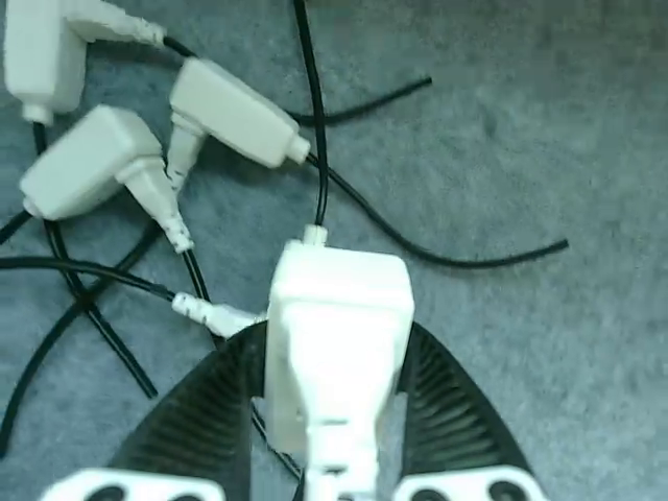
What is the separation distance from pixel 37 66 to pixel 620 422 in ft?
0.943

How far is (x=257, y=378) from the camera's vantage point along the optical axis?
11.0 centimetres

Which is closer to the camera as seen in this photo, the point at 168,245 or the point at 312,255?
the point at 312,255

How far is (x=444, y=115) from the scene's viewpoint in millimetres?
216

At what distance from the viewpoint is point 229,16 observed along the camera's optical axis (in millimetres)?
214

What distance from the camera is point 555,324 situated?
213 millimetres

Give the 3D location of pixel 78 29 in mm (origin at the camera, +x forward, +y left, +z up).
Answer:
(195, 111, 92)

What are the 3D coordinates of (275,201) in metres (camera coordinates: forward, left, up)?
(0.211, 0.032, 0.022)

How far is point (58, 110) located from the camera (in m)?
0.195

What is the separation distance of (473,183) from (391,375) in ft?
0.436

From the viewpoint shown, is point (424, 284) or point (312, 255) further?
point (424, 284)

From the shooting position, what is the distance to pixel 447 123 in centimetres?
21.6

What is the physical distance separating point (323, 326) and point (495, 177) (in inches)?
5.36

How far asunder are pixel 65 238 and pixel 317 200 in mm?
111

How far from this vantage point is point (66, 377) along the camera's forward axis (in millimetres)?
202

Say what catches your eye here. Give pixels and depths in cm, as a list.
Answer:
- outlet sockets (232,110): 18.7 cm
- white plug (336,297): 11.8 cm

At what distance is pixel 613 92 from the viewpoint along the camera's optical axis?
0.223 metres

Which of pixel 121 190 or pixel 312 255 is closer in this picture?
pixel 312 255
